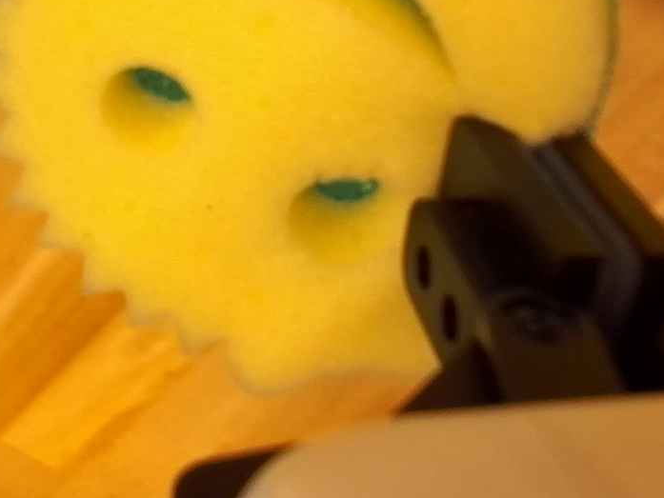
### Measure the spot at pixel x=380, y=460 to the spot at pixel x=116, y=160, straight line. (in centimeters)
around 9.1 cm

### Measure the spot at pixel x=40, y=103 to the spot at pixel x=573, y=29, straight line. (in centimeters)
around 7.6 cm

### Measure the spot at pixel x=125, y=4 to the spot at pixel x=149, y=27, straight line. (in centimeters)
around 0.5 cm

